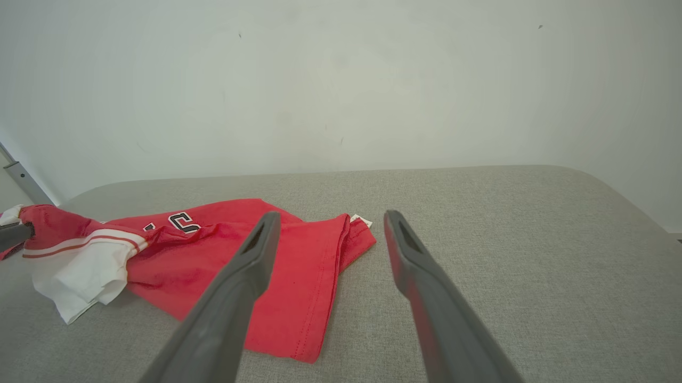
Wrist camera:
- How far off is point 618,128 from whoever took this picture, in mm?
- It's about 505 mm away.
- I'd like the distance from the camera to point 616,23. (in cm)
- The camera is 41.8 cm from point 616,23.
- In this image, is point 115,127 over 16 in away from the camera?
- Yes.
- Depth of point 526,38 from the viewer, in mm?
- Roughly 453 mm from the viewpoint.
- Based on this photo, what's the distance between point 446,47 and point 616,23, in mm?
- That's roughly 287 mm.
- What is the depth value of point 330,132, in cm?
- Point 330,132 sits about 60.4 cm away.
